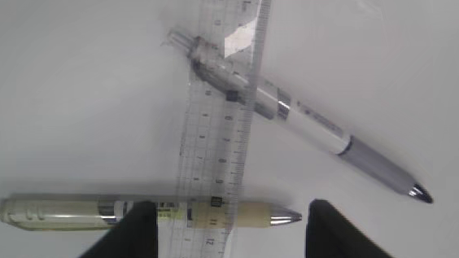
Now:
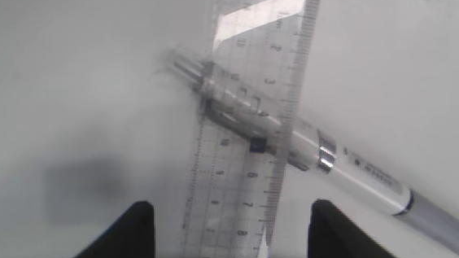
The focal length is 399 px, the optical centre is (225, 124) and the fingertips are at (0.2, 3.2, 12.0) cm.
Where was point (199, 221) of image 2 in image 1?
[191, 150]
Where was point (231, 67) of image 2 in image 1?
[211, 40]
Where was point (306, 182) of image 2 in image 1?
[271, 128]
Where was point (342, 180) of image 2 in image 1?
[296, 126]
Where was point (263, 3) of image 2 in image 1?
out of view
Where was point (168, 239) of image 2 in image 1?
[170, 164]
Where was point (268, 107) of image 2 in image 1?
[239, 68]
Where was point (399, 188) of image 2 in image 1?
[341, 133]
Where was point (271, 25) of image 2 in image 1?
[238, 10]
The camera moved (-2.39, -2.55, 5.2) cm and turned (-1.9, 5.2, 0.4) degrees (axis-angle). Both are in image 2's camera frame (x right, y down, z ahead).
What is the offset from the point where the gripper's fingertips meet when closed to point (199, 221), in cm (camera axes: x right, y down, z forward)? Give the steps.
Match in image 1: (191, 150)
Lens distortion: small
Without the rotation = (191, 150) rotated by (1.9, -5.2, -0.4) degrees = (154, 137)
Parallax in y = 137 - 221 = -84 px
Pixels from centre = 137 - 124 = 13 px
Depth = (focal length * move down - pixels from centre * move ahead) / parallax = (399 * (-2.55) - 13 * 5.2) / (-84) = (-1017.45 - 67.6) / (-84) = -1085.05 / (-84) = 12.9 cm
Right of the camera = (x - centre x) * depth / focal length = (199 - 225) * 12.9 / 399 = -0.8 cm
Down from the camera = (y - centre y) * depth / focal length = (221 - 124) * 12.9 / 399 = 3.1 cm
From the fingertips = (right, down, depth) - fingertips = (-0.8, 3.1, 12.9) - (0.2, 3.2, 12.0) = (-1.0, -0.1, 0.9) cm
If I closed now, would that point be between the fingertips? maybe
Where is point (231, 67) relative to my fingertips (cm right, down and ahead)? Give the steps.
Match in image 1: (211, 40)
Lens distortion: small
Without the rotation = (211, 40) rotated by (1.9, -5.2, -0.4) degrees = (174, 26)
Parallax in x = 174 - 231 = -57 px
Pixels from centre = 174 - 225 = -51 px
Depth = (focal length * move right - pixels from centre * move ahead) / parallax = (399 * (-2.39) - (-51) * 5.2) / (-57) = (-953.61 - (-265.2)) / (-57) = -688.41 / (-57) = 12.1 cm
Right of the camera = (x - centre x) * depth / focal length = (231 - 225) * 12.1 / 399 = 0.2 cm
Down from the camera = (y - centre y) * depth / focal length = (67 - 124) * 12.1 / 399 = -1.7 cm
From the fingertips = (right, down, depth) - fingertips = (0.2, -1.7, 12.1) - (0.2, 3.2, 12.0) = (0.0, -4.9, 0.1) cm
If I closed now, would that point be between the fingertips? no
